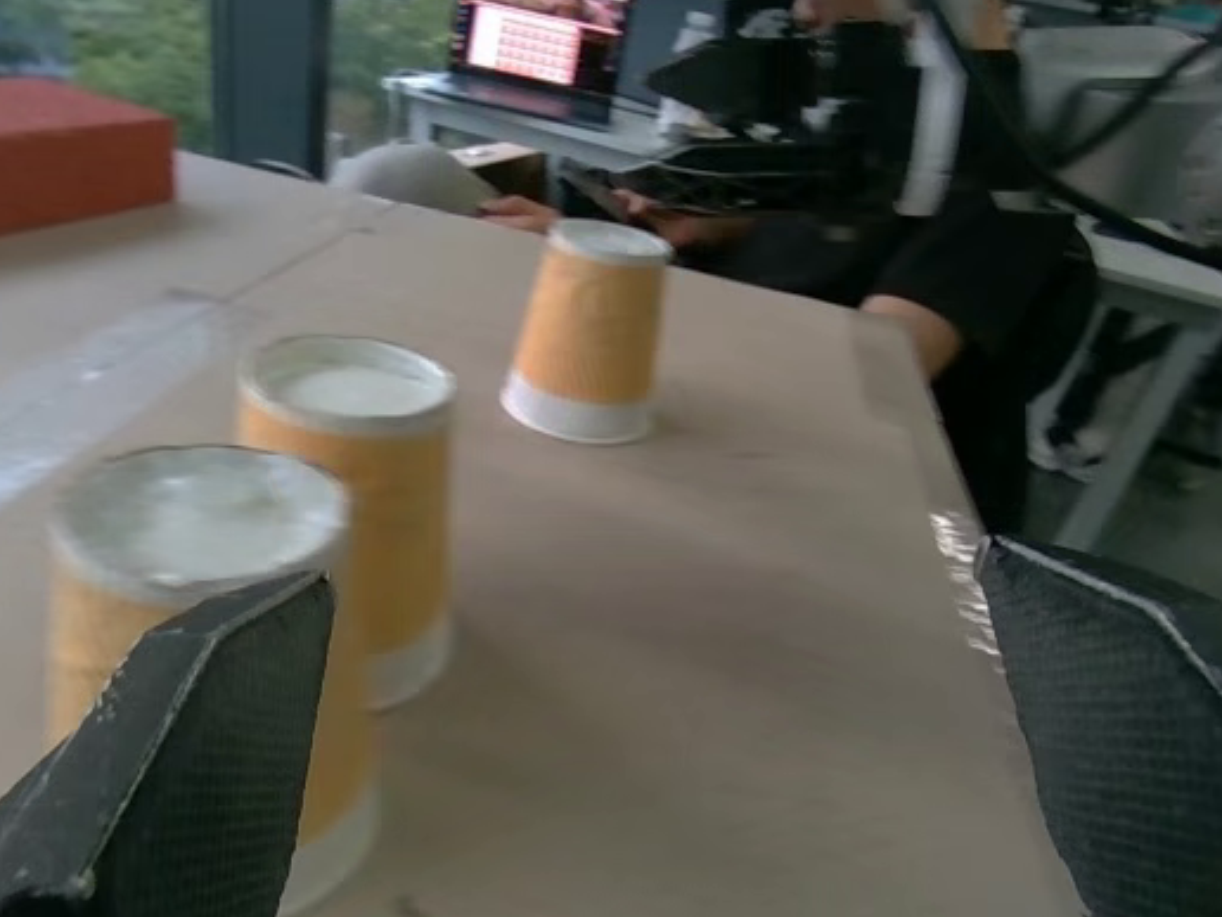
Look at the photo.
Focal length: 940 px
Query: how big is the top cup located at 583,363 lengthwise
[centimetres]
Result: 9.1 cm.
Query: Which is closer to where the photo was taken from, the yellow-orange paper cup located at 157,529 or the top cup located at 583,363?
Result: The yellow-orange paper cup.
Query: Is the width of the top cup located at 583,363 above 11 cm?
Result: No.
